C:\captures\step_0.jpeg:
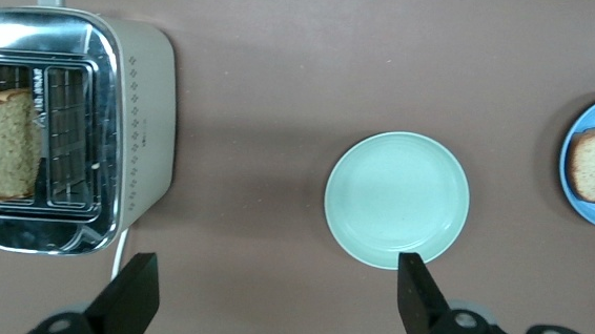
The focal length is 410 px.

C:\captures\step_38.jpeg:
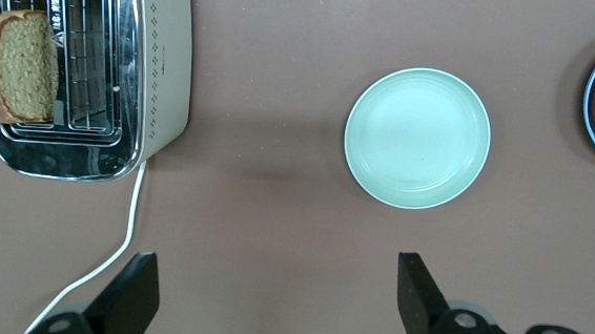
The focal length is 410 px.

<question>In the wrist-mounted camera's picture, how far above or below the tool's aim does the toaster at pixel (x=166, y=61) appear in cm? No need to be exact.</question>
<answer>up 9</answer>
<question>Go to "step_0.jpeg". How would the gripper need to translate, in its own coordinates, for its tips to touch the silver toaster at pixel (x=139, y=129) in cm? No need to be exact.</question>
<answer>left 17, up 1, forward 28</answer>
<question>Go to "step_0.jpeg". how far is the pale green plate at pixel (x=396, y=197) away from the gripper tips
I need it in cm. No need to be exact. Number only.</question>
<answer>44</answer>
